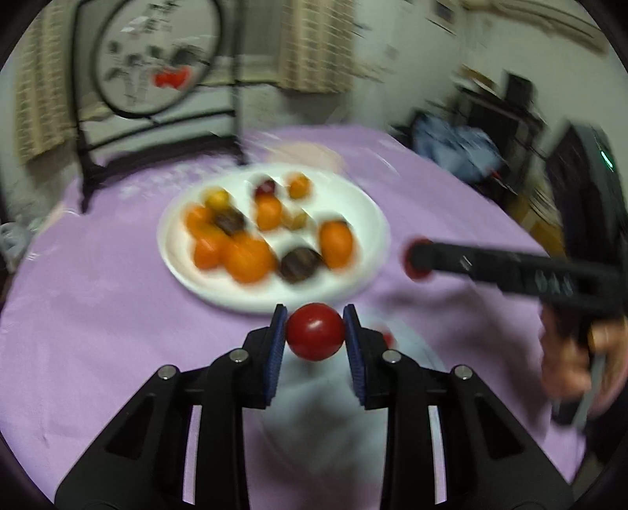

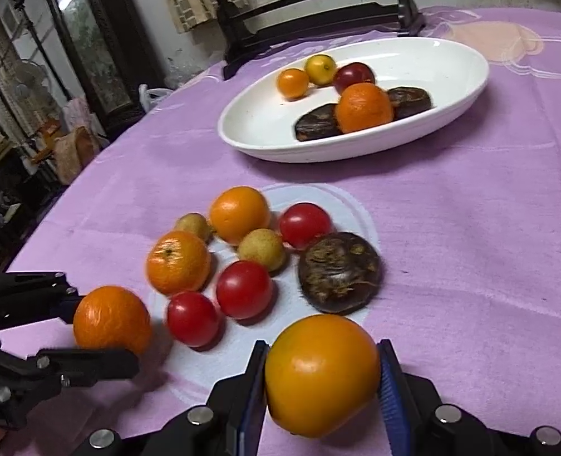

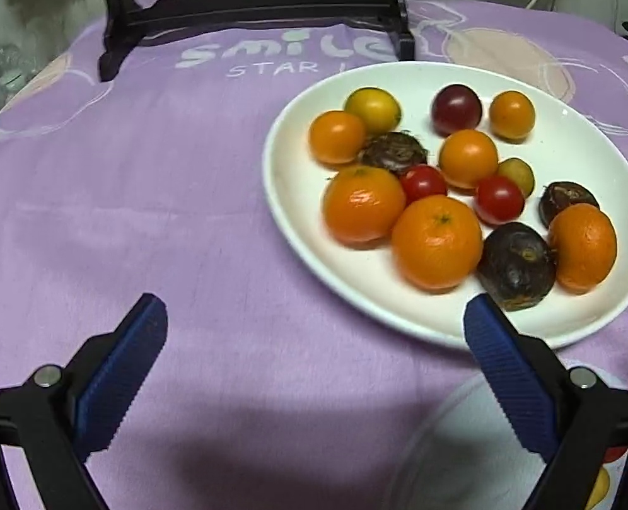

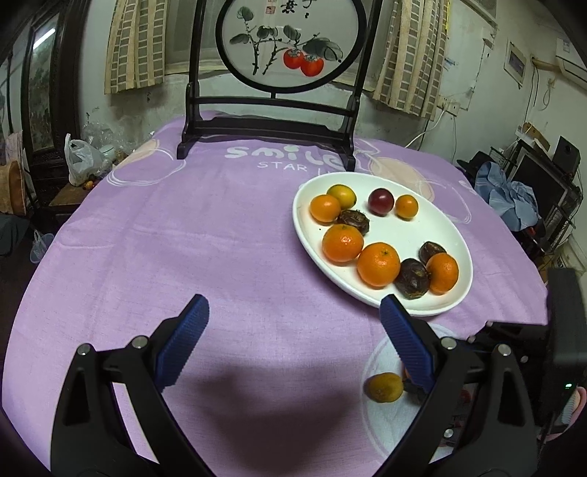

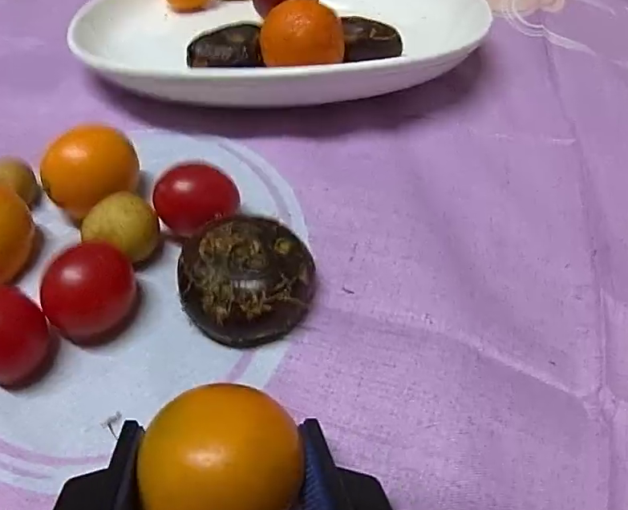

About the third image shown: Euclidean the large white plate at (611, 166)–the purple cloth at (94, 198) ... 0.367 m.
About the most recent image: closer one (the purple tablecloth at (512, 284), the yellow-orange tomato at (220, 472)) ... The yellow-orange tomato.
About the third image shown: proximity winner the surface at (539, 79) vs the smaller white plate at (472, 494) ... The smaller white plate at (472, 494).
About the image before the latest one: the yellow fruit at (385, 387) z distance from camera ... 0.132 m.
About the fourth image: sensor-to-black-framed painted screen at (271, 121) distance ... 0.431 m.
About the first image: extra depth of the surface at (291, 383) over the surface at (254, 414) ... 0.023 m.
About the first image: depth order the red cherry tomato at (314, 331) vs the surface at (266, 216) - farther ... The surface at (266, 216).
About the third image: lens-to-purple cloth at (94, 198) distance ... 0.235 m.
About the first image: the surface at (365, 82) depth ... 1.027 m.
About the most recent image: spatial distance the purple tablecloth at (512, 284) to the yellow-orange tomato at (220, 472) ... 0.116 m.
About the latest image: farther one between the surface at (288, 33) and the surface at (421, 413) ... The surface at (288, 33).
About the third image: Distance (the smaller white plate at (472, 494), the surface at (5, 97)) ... 1.226 m.
